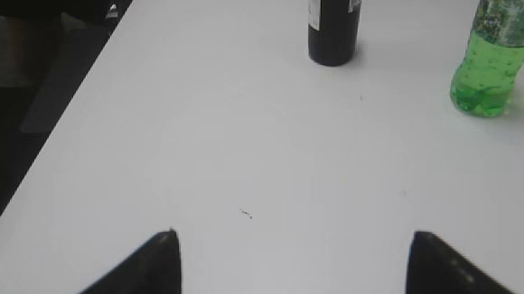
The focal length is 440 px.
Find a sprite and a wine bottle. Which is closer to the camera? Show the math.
Sprite: at (493, 42), depth ≈ 40.0 cm
Wine bottle: at (336, 3), depth ≈ 46.5 cm
Comparison: 40.0 < 46.5
Closer: sprite
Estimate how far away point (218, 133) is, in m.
0.448
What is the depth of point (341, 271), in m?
0.350
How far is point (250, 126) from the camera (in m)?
0.457
